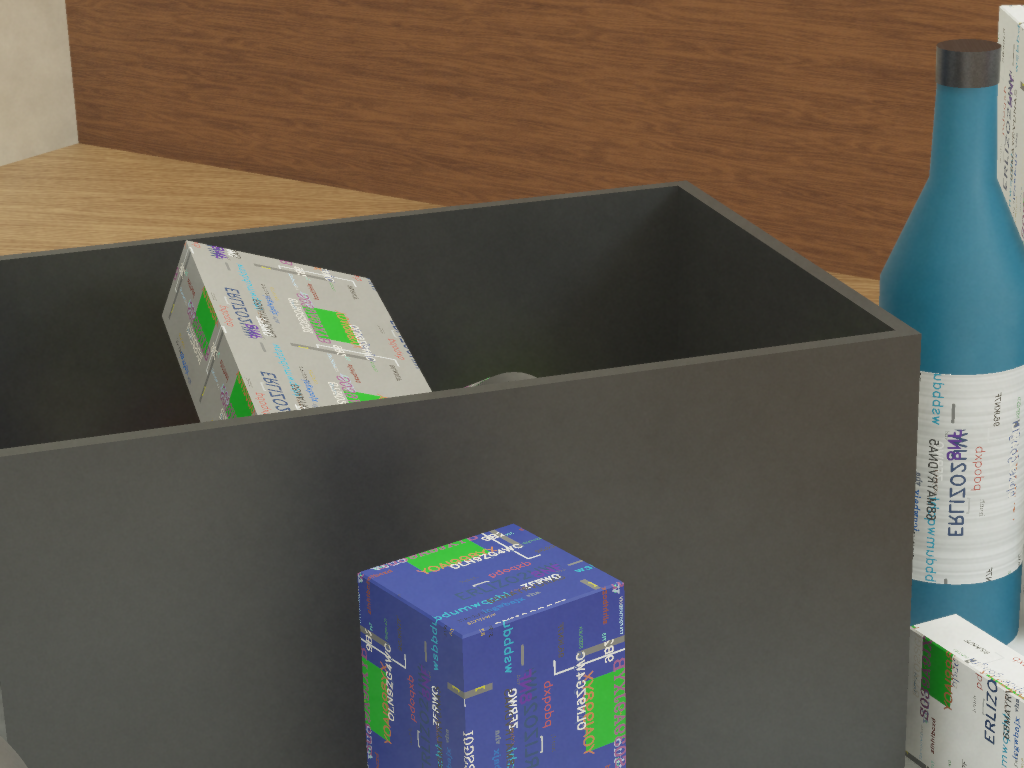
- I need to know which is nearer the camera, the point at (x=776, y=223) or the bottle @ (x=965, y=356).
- The bottle @ (x=965, y=356).
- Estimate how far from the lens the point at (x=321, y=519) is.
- 869 millimeters.
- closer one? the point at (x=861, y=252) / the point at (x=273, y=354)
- The point at (x=273, y=354).
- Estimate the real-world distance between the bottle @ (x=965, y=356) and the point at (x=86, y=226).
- 3748 millimeters.
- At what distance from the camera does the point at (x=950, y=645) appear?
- 996 millimeters.
